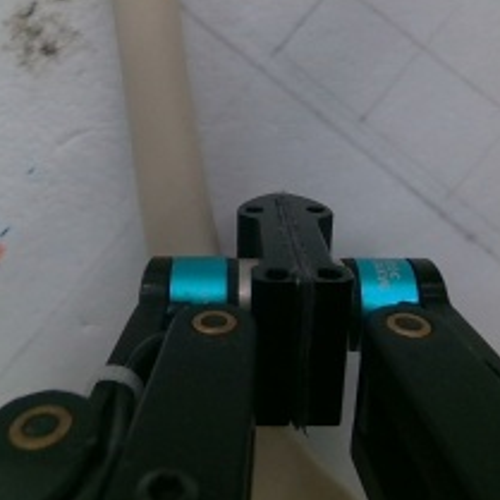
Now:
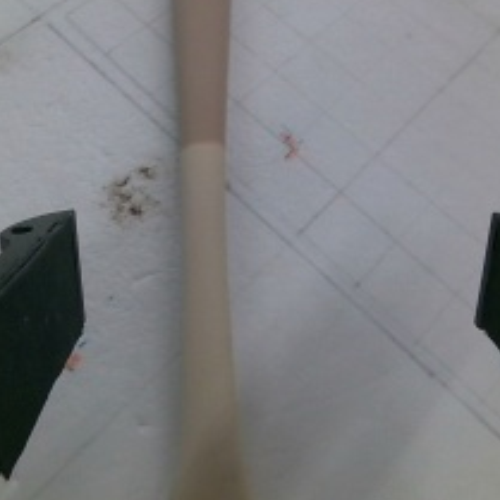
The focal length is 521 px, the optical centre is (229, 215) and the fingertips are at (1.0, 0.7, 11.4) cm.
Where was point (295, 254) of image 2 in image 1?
[271, 84]
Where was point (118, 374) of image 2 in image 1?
[50, 265]
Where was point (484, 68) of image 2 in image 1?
out of view
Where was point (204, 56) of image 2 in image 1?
out of view
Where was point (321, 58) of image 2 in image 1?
out of view
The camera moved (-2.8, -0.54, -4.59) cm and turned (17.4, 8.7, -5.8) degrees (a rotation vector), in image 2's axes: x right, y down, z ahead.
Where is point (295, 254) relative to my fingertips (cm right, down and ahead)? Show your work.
Same point in image 1: (271, 84)
Lens distortion: small
With the camera's turn undone = (271, 84) rotated by (-17.4, -8.7, 5.8) degrees = (196, 246)
Parallax in x = 196 - 295 = -99 px
Pixels from centre = 196 - 229 = -33 px
Depth = (focal length · move right - pixels from centre · move ahead) / parallax = (521 · (-2.8) - (-33) · (-4.59)) / (-99) = (-1458.8 - 151.47) / (-99) = -1610.27 / (-99) = 16.3 cm
Right of the camera = (x - centre x) · depth / focal length = (295 - 229) · 16.3 / 521 = 2.1 cm
Down from the camera = (y - centre y) · depth / focal length = (254 - 215) · 16.3 / 521 = 1.2 cm
From the fingertips = (right, down, depth) - fingertips = (2.1, 1.2, 16.3) - (1.0, 0.7, 11.4) = (1.1, 0.5, 4.9) cm
Between the fingers? no
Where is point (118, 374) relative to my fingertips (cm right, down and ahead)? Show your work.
Same point in image 1: (50, 265)
Lens distortion: small
With the camera's turn undone = (50, 265) rotated by (-17.4, -8.7, 5.8) degrees = (-77, 419)
Parallax in x = -77 - 118 = -195 px
Pixels from centre = -77 - 229 = -306 px
Depth = (focal length · move right - pixels from centre · move ahead) / parallax = (521 · (-2.8) - (-306) · (-4.59)) / (-195) = (-1458.8 - 1404.54) / (-195) = -2863.34 / (-195) = 14.7 cm
Right of the camera = (x - centre x) · depth / focal length = (118 - 229) · 14.7 / 521 = -3.1 cm
Down from the camera = (y - centre y) · depth / focal length = (374 - 215) · 14.7 / 521 = 4.5 cm
From the fingertips = (right, down, depth) - fingertips = (-3.1, 4.5, 14.7) - (1.0, 0.7, 11.4) = (-4.1, 3.8, 3.3) cm
Between the fingers? no
